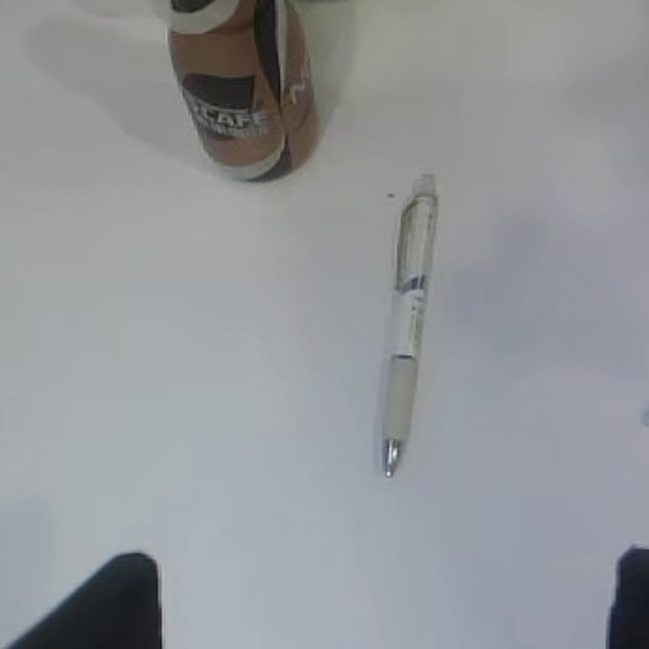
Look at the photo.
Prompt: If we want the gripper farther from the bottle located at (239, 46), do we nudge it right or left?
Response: Right.

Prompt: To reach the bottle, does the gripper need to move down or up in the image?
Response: Up.

